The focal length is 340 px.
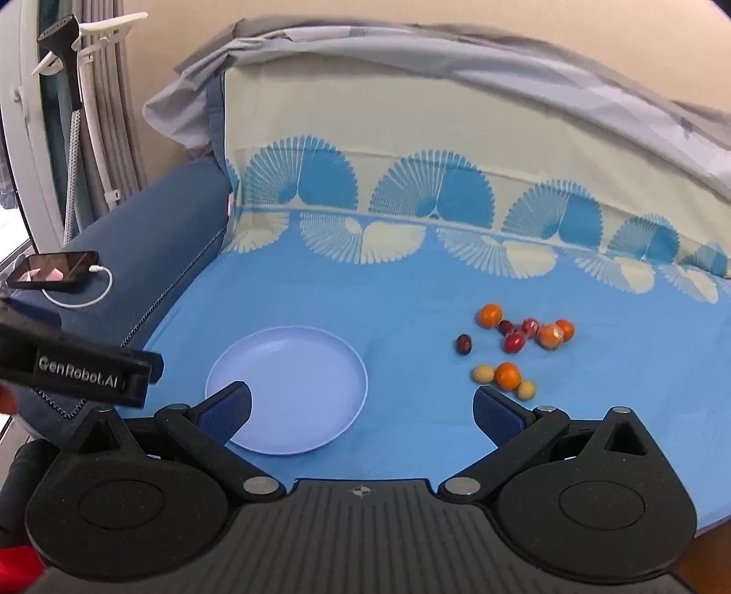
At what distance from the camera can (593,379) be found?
0.428 m

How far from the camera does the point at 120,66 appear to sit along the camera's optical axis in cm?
67.5

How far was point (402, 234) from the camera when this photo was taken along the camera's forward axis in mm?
723

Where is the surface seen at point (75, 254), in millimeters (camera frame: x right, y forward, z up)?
(-432, 372, 78)

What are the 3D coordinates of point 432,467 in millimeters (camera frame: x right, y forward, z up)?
(77, 347, -180)

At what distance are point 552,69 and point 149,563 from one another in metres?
0.851

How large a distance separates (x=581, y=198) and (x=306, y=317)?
671 millimetres

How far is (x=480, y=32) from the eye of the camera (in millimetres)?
567

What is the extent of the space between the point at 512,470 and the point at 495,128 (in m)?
0.739

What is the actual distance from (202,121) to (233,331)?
0.563 m

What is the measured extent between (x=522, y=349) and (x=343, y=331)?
0.918 feet

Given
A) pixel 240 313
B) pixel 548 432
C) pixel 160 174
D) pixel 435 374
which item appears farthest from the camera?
pixel 160 174

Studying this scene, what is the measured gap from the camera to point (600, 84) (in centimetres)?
51.3

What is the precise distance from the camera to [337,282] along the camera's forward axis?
24.12 inches

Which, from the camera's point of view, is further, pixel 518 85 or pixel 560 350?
pixel 518 85

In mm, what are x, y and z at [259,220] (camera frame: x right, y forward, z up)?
(-240, 748, 199)

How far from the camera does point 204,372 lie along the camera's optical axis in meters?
0.441

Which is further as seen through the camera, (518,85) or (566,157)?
(566,157)

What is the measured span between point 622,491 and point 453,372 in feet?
1.382

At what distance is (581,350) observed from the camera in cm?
47.5

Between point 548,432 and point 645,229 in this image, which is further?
point 645,229

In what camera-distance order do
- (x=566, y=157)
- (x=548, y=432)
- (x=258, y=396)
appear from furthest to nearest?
(x=566, y=157)
(x=258, y=396)
(x=548, y=432)

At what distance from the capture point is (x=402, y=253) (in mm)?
680
